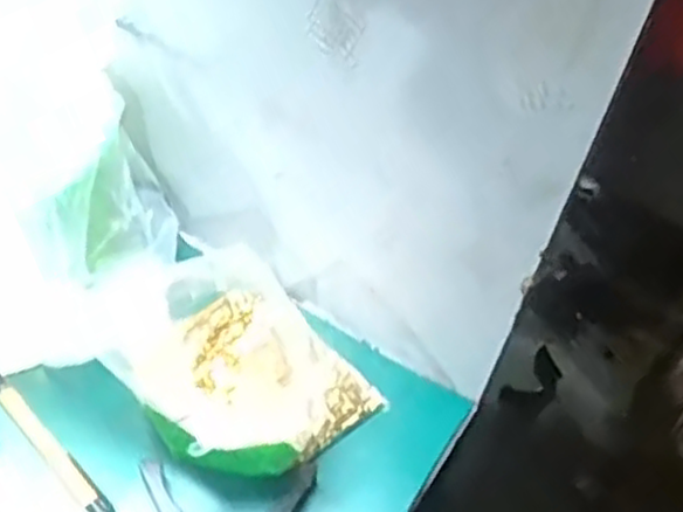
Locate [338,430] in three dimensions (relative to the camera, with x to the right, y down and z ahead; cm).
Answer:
(-0.2, 9.7, 49.2)

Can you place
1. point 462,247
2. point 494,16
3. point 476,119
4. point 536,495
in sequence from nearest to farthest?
point 494,16
point 476,119
point 462,247
point 536,495

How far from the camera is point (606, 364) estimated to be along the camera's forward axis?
116.8 cm

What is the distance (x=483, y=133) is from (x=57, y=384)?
289 mm

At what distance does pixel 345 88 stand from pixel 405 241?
0.093 m

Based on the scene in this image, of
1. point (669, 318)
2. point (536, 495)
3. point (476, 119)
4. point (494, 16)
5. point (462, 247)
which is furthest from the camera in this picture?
point (669, 318)

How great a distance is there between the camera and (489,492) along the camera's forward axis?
1.002m

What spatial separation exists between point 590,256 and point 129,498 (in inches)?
33.72

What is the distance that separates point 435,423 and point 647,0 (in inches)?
11.05

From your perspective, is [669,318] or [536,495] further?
[669,318]

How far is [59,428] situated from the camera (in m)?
0.488

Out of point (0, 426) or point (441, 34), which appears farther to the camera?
point (0, 426)

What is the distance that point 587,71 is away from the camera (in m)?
0.322

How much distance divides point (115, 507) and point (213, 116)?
21.4cm

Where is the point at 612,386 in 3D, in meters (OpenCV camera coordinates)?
(0.350, 0.169, 1.161)

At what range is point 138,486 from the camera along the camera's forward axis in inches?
18.49

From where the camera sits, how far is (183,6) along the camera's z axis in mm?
428

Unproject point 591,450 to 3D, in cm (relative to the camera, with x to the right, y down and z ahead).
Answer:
(30.1, 23.5, 108.1)

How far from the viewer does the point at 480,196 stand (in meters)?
0.397

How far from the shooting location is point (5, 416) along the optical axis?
48.8 centimetres

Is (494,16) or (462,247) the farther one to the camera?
(462,247)

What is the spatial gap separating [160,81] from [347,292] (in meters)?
0.158

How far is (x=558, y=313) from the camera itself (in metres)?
1.122
